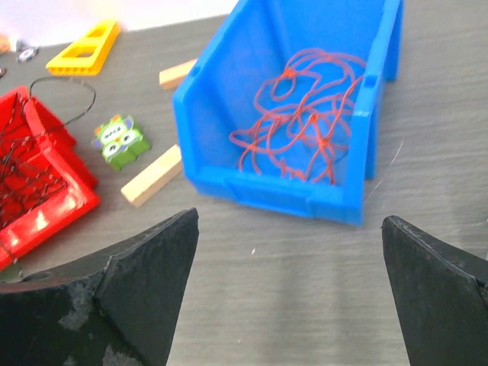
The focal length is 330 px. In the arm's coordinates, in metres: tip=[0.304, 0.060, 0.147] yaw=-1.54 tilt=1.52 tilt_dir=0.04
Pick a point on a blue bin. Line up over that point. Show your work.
Blue bin: at (274, 194)
Spot straight below the gripper: (326, 306)
Error right in the picture ≈ -0.031 m
Error up in the picture ≈ 0.074 m
Picture right, in the arm's axes = (cos(yaw), sin(yaw)) = (cos(-1.54), sin(-1.54)) = (0.031, -1.000)
Picture up, in the arm's axes = (-sin(yaw), cos(yaw)) = (1.000, 0.031)
Move = error right * picture right + error up * picture up = -0.031 * (0.031, -1.000) + 0.074 * (1.000, 0.031) = (0.073, 0.033) m
Target = tip + move = (0.304, 0.060) + (0.073, 0.033) = (0.377, 0.093) m
Length of the move = sqrt(0.073^2 + 0.033^2) = 0.080 m
Lined up to begin with (within 0.02 m)? 0.080 >= 0.02, so no
